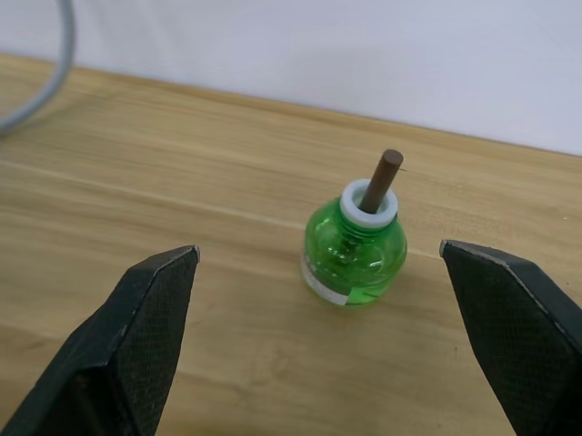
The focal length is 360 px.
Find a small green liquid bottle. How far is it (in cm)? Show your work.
Location: (355, 254)
Edge pixels: (309, 220), (401, 266)
Size in pixels = √((401 - 309)² + (266 - 220)²) = 103 px
Actual size ≈ 4.0 cm
Distance = focal length · actual size / size in pixels = 360 · 4.0 / 103 = 14.0 cm
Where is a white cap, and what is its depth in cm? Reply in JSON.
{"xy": [352, 195], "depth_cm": 12.2}
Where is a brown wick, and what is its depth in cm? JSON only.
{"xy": [375, 191], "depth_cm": 11.3}
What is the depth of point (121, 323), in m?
0.062
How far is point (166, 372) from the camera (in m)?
0.077
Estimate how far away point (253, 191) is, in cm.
19.6
